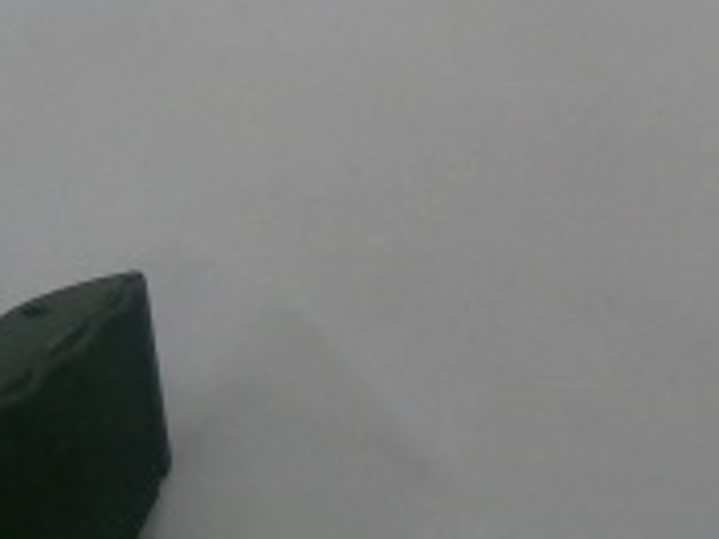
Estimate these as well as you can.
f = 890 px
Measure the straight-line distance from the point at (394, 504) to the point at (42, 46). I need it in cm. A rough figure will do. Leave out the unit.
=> 8
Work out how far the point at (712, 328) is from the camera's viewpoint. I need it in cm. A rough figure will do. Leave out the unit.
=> 10
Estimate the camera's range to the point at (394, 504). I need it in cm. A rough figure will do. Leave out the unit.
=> 10
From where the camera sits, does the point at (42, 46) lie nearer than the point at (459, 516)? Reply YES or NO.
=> NO.
